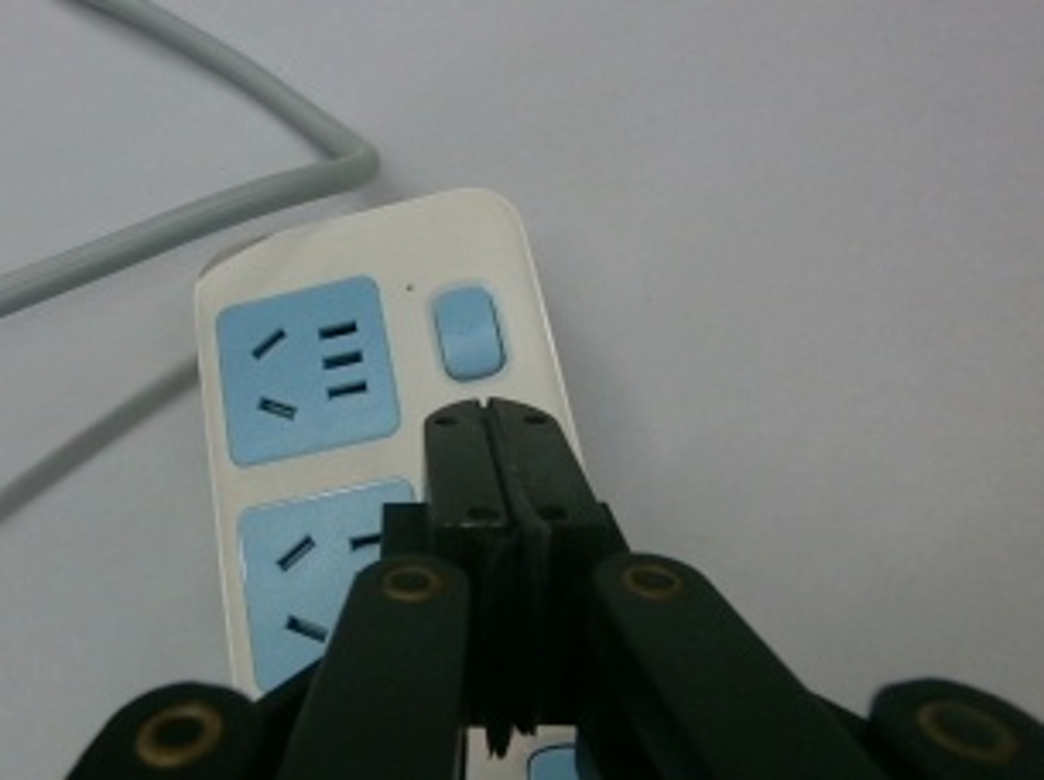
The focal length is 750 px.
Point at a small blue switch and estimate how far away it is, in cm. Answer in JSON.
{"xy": [467, 326], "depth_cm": 14.5}
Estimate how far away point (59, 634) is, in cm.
17.3
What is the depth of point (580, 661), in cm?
7.7
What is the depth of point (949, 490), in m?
0.154
